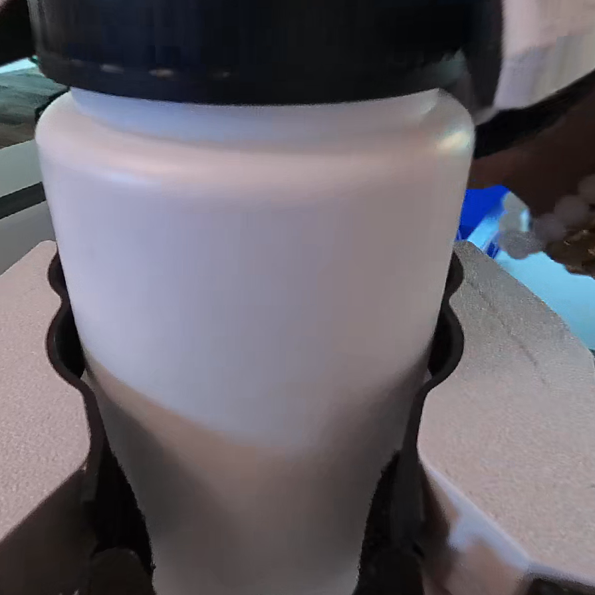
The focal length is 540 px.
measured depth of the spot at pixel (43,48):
67 millimetres
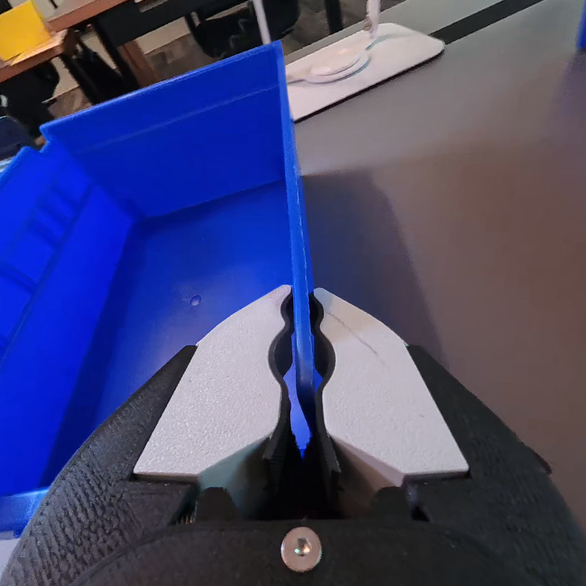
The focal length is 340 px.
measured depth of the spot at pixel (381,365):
86 millimetres
